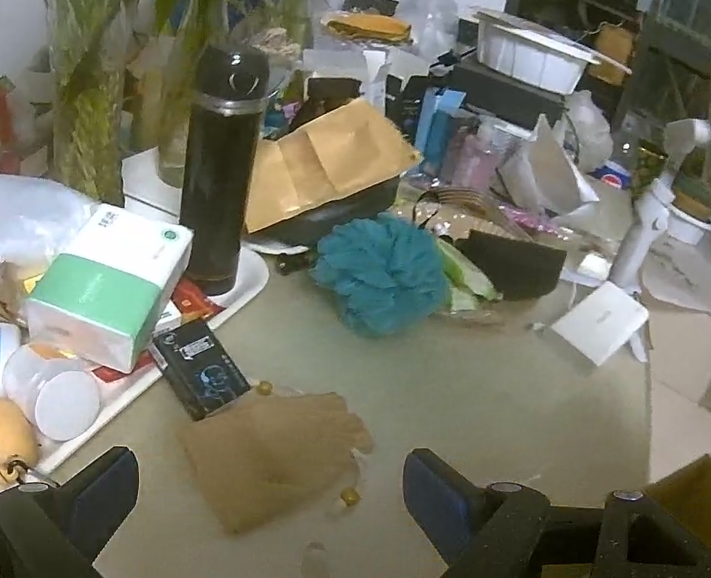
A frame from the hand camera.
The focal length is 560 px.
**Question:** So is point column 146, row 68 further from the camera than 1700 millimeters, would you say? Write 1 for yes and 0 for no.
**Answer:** 0

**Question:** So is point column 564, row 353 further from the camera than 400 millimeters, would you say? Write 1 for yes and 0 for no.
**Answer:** 1

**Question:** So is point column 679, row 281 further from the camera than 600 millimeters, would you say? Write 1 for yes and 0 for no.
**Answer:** 1

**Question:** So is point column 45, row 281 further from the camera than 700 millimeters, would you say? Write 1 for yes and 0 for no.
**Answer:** 0

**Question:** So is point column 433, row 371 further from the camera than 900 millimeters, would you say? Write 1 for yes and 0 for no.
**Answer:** 0

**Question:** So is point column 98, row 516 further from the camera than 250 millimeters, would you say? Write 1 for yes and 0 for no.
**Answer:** 0

